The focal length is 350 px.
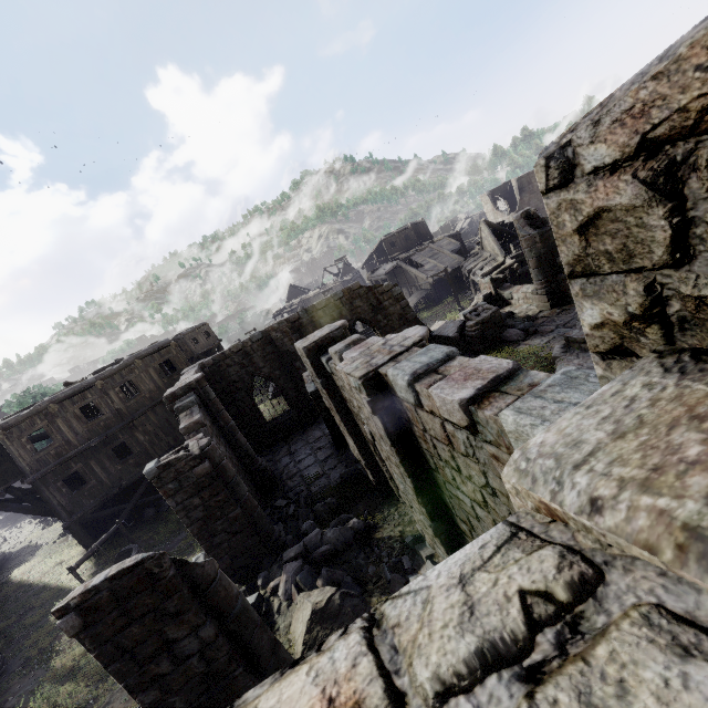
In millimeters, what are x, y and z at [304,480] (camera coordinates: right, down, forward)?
(-2132, 5485, 15328)

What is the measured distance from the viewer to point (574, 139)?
42.7 inches

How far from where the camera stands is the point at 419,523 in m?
7.42

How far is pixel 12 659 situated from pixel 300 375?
579 inches

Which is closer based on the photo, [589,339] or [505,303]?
[589,339]

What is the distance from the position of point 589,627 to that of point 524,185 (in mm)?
58237

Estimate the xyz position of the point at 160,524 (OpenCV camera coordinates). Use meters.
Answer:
(-9.94, 8.80, 18.23)

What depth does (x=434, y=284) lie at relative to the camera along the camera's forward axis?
130 ft

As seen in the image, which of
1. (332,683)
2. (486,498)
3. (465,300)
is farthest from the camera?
(465,300)

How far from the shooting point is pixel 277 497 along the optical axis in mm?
15180

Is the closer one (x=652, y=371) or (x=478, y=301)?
(x=652, y=371)

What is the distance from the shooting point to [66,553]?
20.1 meters

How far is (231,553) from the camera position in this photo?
32.4 ft

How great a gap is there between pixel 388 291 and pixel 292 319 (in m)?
6.14

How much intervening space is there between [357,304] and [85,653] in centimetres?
1779

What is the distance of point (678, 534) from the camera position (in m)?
0.66

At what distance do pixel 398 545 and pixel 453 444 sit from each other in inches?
230

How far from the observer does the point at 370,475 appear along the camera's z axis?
36.9ft

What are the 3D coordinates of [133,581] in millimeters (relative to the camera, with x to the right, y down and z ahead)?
(-2991, 3080, 4797)

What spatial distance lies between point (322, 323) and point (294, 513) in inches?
426

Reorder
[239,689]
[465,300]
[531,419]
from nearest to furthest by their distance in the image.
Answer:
[531,419] → [239,689] → [465,300]

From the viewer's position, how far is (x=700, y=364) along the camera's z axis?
39.6 inches

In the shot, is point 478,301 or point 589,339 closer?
point 589,339
